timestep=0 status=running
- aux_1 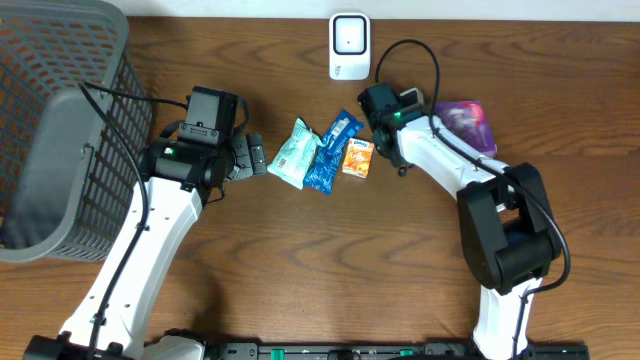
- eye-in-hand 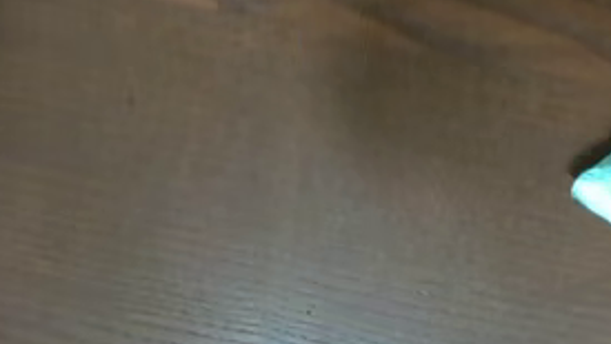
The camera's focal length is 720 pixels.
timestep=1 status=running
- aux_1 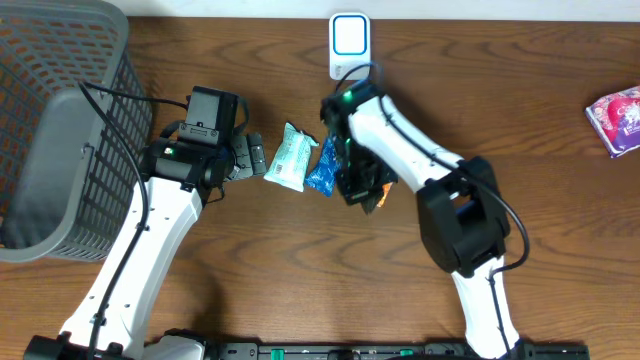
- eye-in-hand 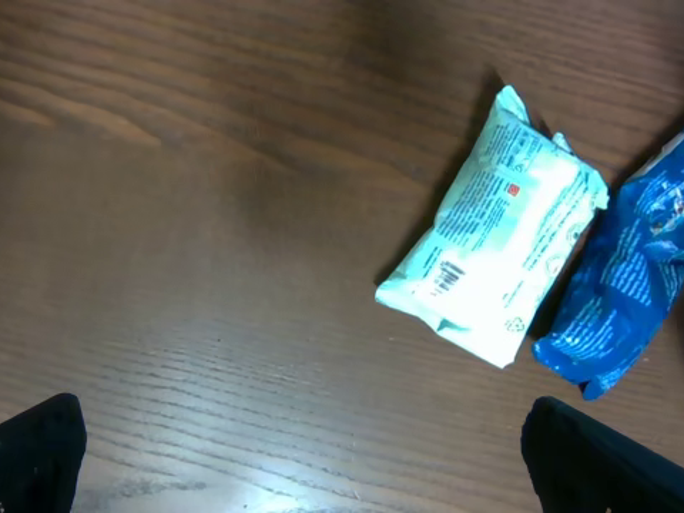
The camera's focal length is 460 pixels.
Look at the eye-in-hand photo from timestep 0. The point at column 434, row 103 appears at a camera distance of 26cm.
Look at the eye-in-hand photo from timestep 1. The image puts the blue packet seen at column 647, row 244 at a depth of 26cm.
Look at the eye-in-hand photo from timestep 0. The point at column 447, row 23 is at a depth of 26cm.
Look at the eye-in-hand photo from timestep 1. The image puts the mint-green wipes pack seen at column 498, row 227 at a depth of 24cm.
